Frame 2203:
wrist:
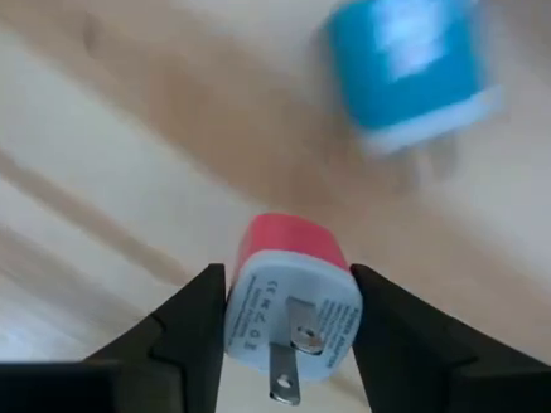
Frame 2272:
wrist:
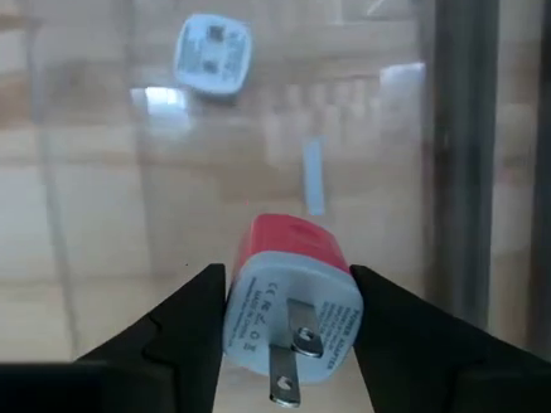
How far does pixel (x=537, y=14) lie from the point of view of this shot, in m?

0.211 meters

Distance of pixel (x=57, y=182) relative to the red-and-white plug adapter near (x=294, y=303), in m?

0.164 meters

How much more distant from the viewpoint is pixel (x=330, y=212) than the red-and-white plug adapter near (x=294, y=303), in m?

0.128 meters

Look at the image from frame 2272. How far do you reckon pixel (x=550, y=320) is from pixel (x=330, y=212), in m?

0.141 meters

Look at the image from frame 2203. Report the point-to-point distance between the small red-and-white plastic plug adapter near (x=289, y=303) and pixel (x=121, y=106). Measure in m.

0.083 meters

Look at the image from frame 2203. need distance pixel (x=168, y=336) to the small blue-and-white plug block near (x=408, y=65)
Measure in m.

0.076 meters

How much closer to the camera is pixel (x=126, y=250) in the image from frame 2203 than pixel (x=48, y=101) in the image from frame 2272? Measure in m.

0.054 meters

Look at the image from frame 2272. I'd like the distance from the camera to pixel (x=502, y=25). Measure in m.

0.211 meters

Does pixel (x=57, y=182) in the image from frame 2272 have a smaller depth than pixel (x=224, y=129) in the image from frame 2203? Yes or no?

No

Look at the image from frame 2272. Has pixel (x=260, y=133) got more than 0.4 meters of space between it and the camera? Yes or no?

No

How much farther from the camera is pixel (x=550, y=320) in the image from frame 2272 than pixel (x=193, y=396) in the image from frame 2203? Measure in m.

0.171 meters

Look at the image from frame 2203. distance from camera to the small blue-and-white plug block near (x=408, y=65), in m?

0.093 meters

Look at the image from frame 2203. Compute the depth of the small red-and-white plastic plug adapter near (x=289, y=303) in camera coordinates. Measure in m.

0.088 meters

